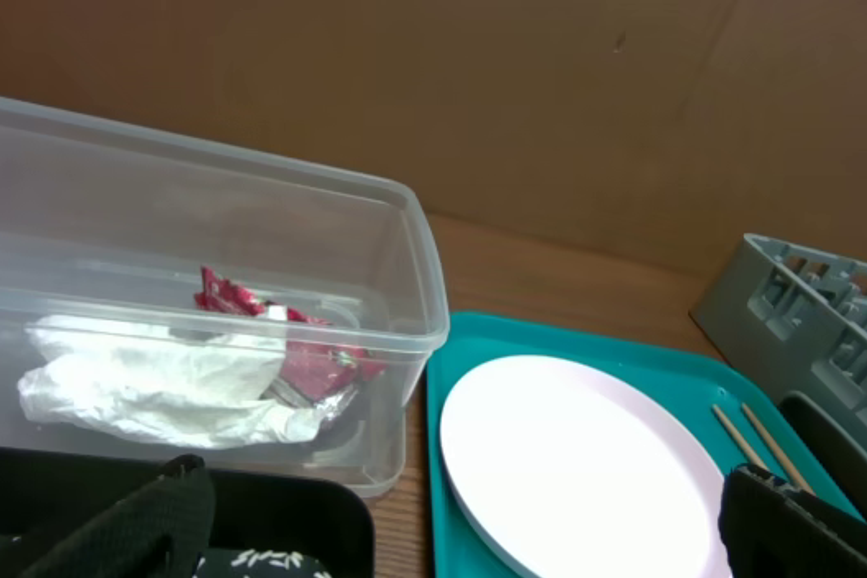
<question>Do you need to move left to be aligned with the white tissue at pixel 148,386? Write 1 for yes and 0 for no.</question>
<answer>1</answer>
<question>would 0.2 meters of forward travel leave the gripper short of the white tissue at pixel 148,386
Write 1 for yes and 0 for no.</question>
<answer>0</answer>
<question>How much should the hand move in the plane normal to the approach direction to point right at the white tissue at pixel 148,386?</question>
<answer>0.149 meters left, 0.074 meters down</answer>
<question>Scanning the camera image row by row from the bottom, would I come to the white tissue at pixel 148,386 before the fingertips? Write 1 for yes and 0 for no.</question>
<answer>0</answer>
